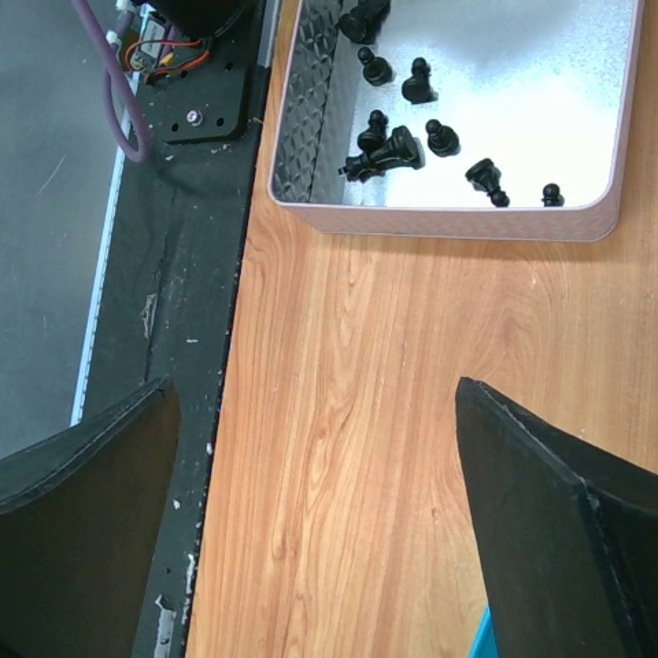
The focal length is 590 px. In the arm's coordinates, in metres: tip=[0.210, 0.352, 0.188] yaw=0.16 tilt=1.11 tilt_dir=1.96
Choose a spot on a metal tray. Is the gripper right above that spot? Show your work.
Metal tray: at (529, 58)
Going straight down, the gripper lands at: (453, 416)
Error right in the picture ~ 0.053 m
Error up in the picture ~ 0.186 m
Picture right, in the arm's axes = (cos(yaw), sin(yaw)) = (cos(0.16), sin(0.16)) = (0.987, 0.159)
Picture up, in the arm's axes = (-sin(yaw), cos(yaw)) = (-0.159, 0.987)
Move = error right * picture right + error up * picture up = 0.053 * (0.987, 0.159) + 0.186 * (-0.159, 0.987) = (0.023, 0.192) m
Target = tip + move = (0.210, 0.352) + (0.023, 0.192) = (0.233, 0.544) m
Distance to move = sqrt(0.023**2 + 0.192**2) = 0.193 m
Lined up (within 0.02 m)? 0.193 >= 0.02, so no
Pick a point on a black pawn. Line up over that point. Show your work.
Black pawn: at (440, 136)
Going straight down, the gripper lands at: (453, 416)
Error right in the picture ~ 0.006 m (as if seen from straight overhead; perspective puts the point's pixel left of the landing spot)
Error up in the picture ~ 0.148 m
Picture right, in the arm's axes = (cos(yaw), sin(yaw)) = (cos(0.16), sin(0.16)) = (0.987, 0.159)
Picture up, in the arm's axes = (-sin(yaw), cos(yaw)) = (-0.159, 0.987)
Move = error right * picture right + error up * picture up = 0.006 * (0.987, 0.159) + 0.148 * (-0.159, 0.987) = (-0.018, 0.147) m
Target = tip + move = (0.210, 0.352) + (-0.018, 0.147) = (0.192, 0.499) m
Distance to move = sqrt((-0.018)**2 + 0.147**2) = 0.148 m
Lined up before moving (within 0.02 m)? 0.148 >= 0.02, so no
